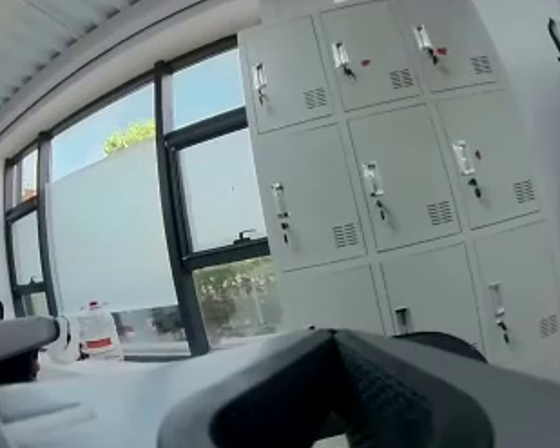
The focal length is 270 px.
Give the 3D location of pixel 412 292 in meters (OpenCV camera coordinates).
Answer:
(0.374, 0.207, 0.722)

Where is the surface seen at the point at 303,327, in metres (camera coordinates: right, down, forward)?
(0.065, 0.315, 0.815)

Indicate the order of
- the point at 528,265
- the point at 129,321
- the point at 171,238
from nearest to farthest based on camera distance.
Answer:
the point at 528,265 → the point at 171,238 → the point at 129,321

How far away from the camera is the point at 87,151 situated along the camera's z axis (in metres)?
2.222

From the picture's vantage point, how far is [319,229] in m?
0.804

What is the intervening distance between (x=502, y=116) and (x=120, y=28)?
2366 mm

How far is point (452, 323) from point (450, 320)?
13mm

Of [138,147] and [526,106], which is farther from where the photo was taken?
[138,147]

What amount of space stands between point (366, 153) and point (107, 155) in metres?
2.199

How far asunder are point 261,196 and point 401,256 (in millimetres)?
459

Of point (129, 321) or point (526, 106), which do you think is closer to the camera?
point (526, 106)

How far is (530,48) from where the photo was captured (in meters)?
0.903

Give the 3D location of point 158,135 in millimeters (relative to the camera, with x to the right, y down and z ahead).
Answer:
(-870, -604, 1851)

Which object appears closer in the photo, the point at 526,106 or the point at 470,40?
the point at 470,40

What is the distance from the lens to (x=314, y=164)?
81.3cm

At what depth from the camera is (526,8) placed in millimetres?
890

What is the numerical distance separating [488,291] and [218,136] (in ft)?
5.589

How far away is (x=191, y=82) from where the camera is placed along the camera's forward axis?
1.907 meters

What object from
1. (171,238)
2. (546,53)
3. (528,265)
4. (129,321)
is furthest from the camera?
(129,321)

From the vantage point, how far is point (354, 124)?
0.778m

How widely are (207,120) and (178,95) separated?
43.9cm

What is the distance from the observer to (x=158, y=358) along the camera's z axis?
1.823 meters

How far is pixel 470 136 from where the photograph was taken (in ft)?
2.203
